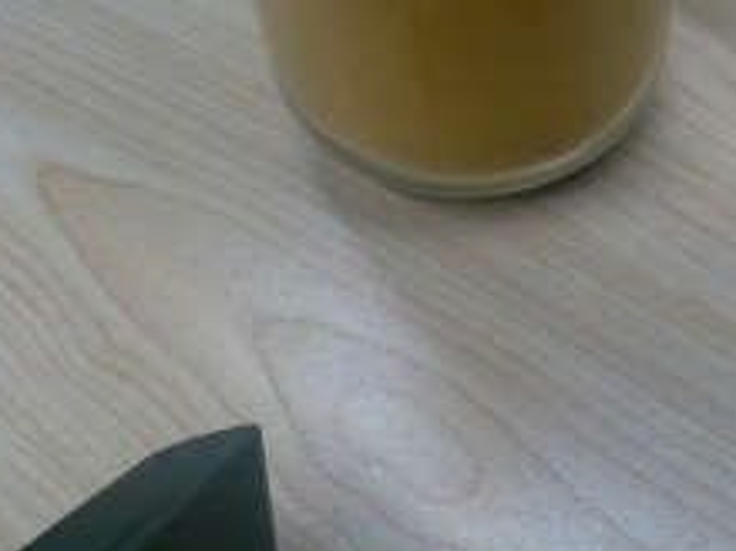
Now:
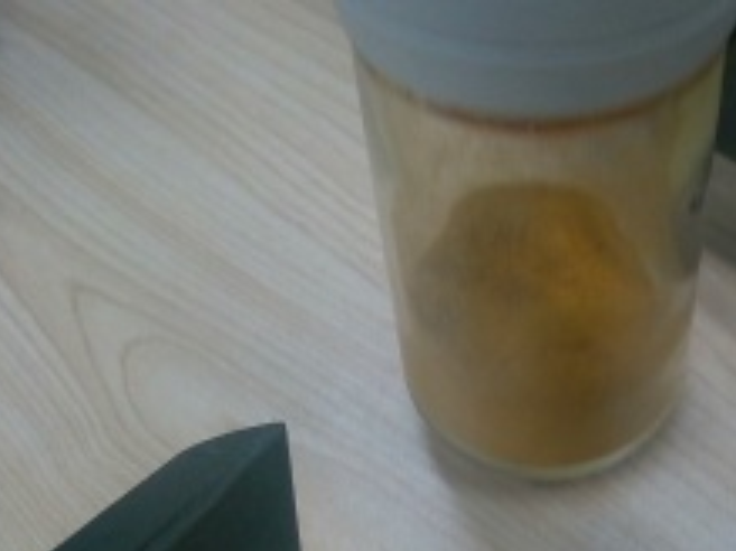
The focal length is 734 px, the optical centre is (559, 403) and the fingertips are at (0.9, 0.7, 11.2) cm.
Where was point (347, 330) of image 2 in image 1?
[210, 51]
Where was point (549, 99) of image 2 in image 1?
out of view
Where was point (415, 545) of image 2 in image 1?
[291, 296]
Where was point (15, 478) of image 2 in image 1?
out of view
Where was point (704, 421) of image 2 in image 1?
[691, 138]
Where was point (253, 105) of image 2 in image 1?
out of view
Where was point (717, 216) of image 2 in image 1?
out of view
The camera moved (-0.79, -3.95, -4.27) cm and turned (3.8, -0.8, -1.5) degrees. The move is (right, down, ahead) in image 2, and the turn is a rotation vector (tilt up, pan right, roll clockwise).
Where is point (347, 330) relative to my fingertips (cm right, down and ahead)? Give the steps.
Same point in image 1: (210, 51)
Lens distortion: small
Corrected for the turn = (210, 51) rotated by (-3.8, 0.8, 1.5) degrees = (241, 103)
Parallax in y = 103 - 330 = -227 px
Pixels from centre = 103 - 403 = -300 px
Depth = (focal length · move down - pixels from centre · move ahead) / parallax = (734 · (-3.95) - (-300) · (-4.27)) / (-227) = (-2899.3 - 1281) / (-227) = -4180.3 / (-227) = 18.4 cm
Right of the camera = (x - centre x) · depth / focal length = (347 - 559) · 18.4 / 734 = -5.3 cm
Down from the camera = (y - centre y) · depth / focal length = (330 - 403) · 18.4 / 734 = -1.8 cm
From the fingertips = (right, down, depth) - fingertips = (-5.3, -1.8, 18.4) - (0.9, 0.7, 11.2) = (-6.2, -2.5, 7.2) cm
Would the fingertips close on that exact spot? no
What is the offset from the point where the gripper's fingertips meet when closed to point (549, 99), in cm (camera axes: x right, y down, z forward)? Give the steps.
Same point in image 1: out of view, so can't triangulate
Estimated depth ≈ 8.9 cm
Right of the camera = (x - centre x) · depth / focal length = (549 - 559) · 8.9 / 734 = -0.1 cm
Down from the camera = (y - centre y) · depth / focal length = (99 - 403) · 8.9 / 734 = -3.7 cm
From the fingertips = (right, down, depth) - fingertips = (-0.1, -3.7, 8.9) - (0.9, 0.7, 11.2) = (-1.0, -4.4, -2.3) cm
Would the fingertips close on that exact spot? no
